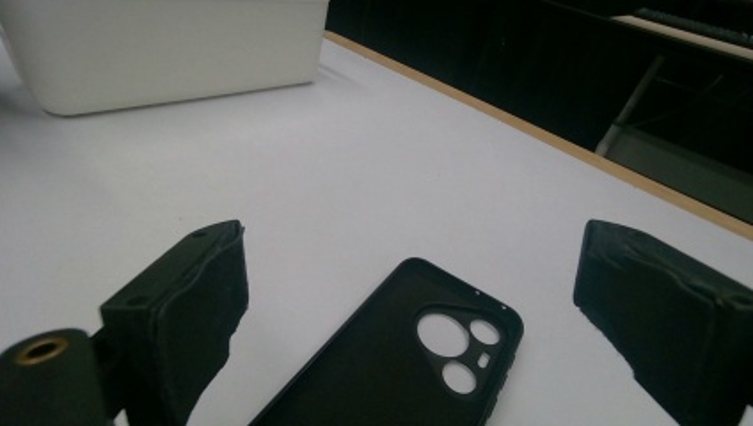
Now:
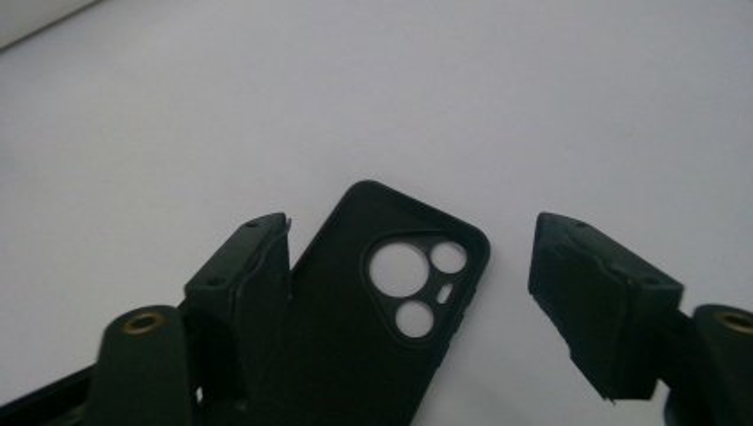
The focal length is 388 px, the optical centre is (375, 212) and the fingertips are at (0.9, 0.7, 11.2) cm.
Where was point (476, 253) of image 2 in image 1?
[510, 331]
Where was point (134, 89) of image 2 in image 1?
[215, 160]
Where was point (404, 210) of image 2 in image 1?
[446, 287]
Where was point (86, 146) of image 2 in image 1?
[164, 190]
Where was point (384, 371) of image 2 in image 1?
[436, 418]
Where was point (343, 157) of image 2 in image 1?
[392, 246]
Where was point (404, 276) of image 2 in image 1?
[447, 340]
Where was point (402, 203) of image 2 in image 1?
[446, 281]
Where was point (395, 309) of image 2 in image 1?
[441, 366]
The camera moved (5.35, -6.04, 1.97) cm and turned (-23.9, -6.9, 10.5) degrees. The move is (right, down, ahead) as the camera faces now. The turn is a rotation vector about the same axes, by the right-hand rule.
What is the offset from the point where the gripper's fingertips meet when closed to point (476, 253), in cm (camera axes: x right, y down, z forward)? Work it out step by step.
In image 1: (510, 331)
Lens distortion: small
Corrected for the turn = (510, 331) rotated by (23.9, 6.9, -10.5) degrees = (566, 136)
Disparity in y = 136 - 253 = -117 px
Pixels from centre = 136 - 212 = -76 px
Depth = (focal length * move down - pixels from centre * move ahead) / disparity = (388 * (-6.04) - (-76) * 1.97) / (-117) = (-2343.52 - (-149.72)) / (-117) = -2193.8 / (-117) = 18.8 cm
Right of the camera = (x - centre x) * depth / focal length = (476 - 375) * 18.8 / 388 = 4.9 cm
Down from the camera = (y - centre y) * depth / focal length = (253 - 212) * 18.8 / 388 = 2.0 cm
From the fingertips = (right, down, depth) - fingertips = (4.9, 2.0, 18.8) - (0.9, 0.7, 11.2) = (4.0, 1.3, 7.6) cm
Would closing now pinch that exact spot? no
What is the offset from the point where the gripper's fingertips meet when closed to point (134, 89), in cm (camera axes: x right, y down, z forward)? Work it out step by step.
In image 1: (215, 160)
Lens distortion: small
Corrected for the turn = (215, 160) rotated by (23.9, 6.9, -10.5) degrees = (227, 13)
Disparity in x = 227 - 134 = 93 px
Pixels from centre = 227 - 375 = -148 px
Depth = (focal length * move right - pixels from centre * move ahead) / disparity = (388 * 5.35 - (-148) * 1.97) / 93 = (2075.8 - (-291.56)) / 93 = 2367.36 / 93 = 25.5 cm
Right of the camera: about -16.1 cm
Down from the camera: about -8.2 cm
From the fingertips = (right, down, depth) - fingertips = (-16.1, -8.2, 25.5) - (0.9, 0.7, 11.2) = (-17.0, -8.9, 14.3) cm
Would closing now pinch that exact spot? no
